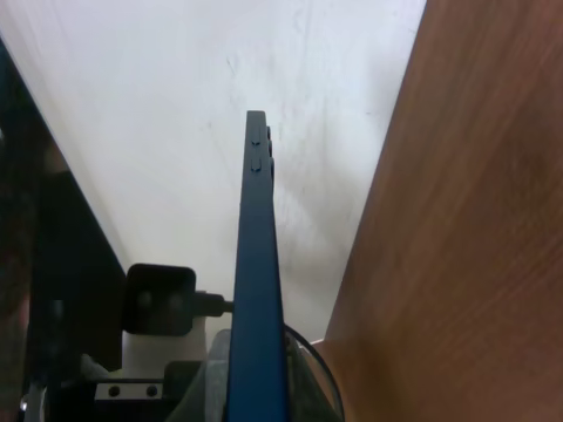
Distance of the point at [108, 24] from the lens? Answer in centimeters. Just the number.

30.7

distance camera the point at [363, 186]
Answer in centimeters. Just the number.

58.3

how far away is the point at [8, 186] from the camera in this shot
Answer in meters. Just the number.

2.452

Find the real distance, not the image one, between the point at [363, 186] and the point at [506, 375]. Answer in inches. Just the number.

11.7

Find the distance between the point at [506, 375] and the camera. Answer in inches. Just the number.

15.6

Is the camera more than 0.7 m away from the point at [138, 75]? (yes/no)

No.

